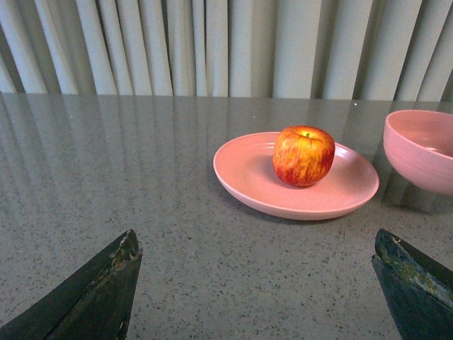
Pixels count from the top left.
(1) If you faced the camera, which of your ears, right or left, would be nearer to the bowl near column 417, row 134?
Solution: left
(2) If this photo were printed on thin paper and viewed from the back against a light, which side would the bowl near column 417, row 134 be on, right or left?
Solution: left
